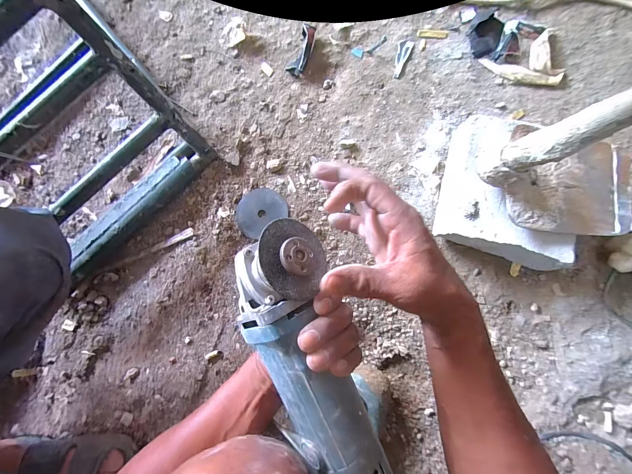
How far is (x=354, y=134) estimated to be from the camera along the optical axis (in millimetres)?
573

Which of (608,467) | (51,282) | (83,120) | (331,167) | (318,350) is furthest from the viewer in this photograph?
(83,120)

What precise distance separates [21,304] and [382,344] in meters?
0.52

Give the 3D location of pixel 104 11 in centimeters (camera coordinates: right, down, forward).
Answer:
(-44.8, -47.8, 61.5)

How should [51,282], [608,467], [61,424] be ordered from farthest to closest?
[61,424]
[608,467]
[51,282]

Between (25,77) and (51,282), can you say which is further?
(25,77)

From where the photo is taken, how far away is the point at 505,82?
55.7 cm

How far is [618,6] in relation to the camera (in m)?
0.54

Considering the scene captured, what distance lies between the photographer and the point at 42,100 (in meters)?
0.39

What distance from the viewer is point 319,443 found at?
9.01 inches

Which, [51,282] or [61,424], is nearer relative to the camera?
[51,282]

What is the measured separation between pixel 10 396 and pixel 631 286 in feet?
3.80

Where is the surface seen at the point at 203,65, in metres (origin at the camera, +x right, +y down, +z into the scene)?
(-0.236, -0.359, 0.606)

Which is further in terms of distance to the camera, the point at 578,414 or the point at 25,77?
the point at 25,77

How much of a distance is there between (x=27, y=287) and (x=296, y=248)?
14.00 inches

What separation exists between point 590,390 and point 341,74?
71.4 cm

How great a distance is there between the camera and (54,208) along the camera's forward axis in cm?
46.7

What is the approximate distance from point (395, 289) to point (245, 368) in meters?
0.19

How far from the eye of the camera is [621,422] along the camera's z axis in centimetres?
47.2

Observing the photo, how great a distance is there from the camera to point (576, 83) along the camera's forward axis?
0.55m

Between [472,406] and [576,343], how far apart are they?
0.40 meters

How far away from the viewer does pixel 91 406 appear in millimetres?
558

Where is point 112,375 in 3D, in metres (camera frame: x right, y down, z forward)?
(-0.396, 0.270, 0.563)
